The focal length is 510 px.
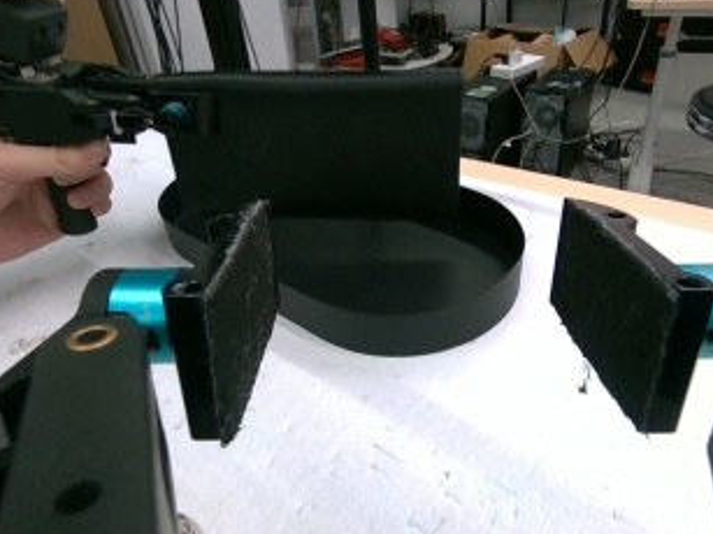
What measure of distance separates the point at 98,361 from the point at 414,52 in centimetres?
317.4

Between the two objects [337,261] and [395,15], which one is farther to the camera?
[395,15]

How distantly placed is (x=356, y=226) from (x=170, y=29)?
3.834ft

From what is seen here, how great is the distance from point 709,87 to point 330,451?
104.9 cm

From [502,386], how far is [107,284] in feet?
0.68

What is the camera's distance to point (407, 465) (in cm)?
22.0

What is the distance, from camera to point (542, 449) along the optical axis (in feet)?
0.72

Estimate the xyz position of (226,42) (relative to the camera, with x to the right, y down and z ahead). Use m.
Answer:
(-0.367, -0.636, 1.437)

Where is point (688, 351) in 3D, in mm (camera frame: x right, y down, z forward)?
(50, 13, 73)

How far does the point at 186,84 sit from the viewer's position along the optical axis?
308 millimetres

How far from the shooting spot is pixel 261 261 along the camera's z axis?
10.3cm

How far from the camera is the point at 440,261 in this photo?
1.126 ft

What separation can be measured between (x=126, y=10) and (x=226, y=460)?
205.7cm

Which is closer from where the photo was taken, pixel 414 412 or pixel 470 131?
pixel 414 412

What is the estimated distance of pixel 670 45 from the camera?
1.43 meters

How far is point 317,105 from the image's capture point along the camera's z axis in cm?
29.9

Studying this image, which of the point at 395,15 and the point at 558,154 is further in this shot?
the point at 395,15

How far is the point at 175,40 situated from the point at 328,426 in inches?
52.24

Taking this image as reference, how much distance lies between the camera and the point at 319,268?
1.151 ft

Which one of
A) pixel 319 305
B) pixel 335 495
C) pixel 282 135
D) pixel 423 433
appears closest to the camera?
pixel 335 495

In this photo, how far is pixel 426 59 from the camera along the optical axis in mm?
2980

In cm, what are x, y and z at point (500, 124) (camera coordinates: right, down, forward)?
(47.7, -47.2, 164.4)

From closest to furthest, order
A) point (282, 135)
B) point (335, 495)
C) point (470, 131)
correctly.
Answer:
point (335, 495)
point (282, 135)
point (470, 131)
